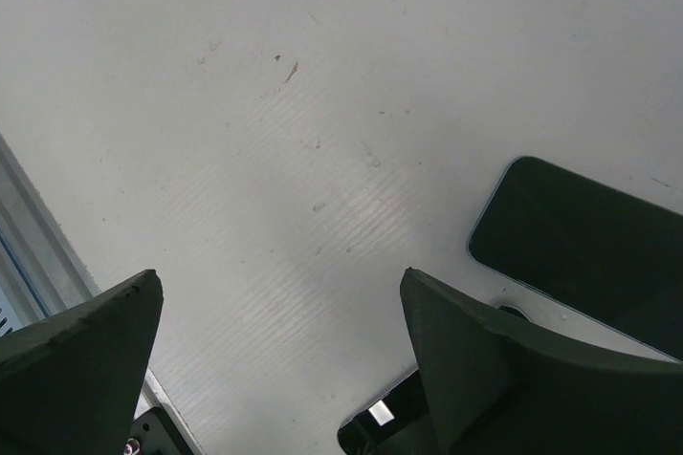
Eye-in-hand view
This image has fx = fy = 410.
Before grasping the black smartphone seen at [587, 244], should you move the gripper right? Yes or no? yes
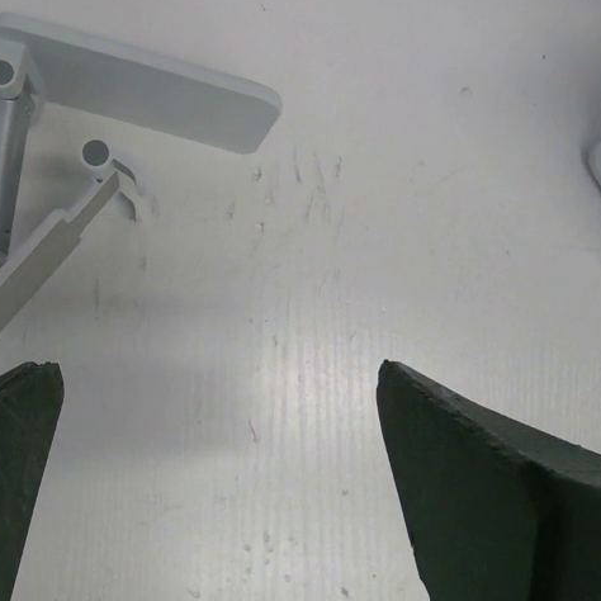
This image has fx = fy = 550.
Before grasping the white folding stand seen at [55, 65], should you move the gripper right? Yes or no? no
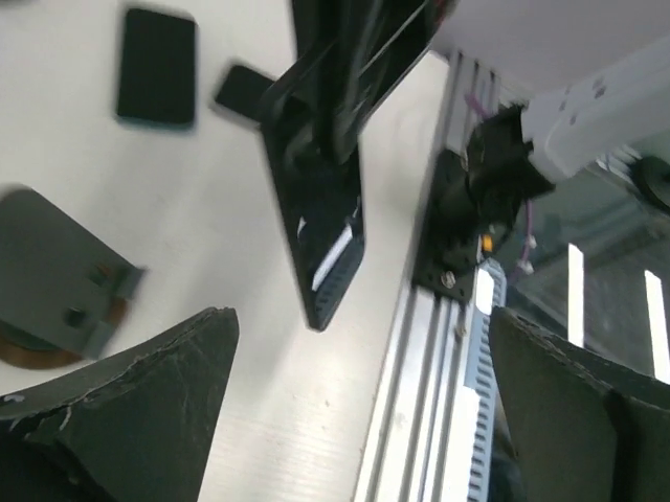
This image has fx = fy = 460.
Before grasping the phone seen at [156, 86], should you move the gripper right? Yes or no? no
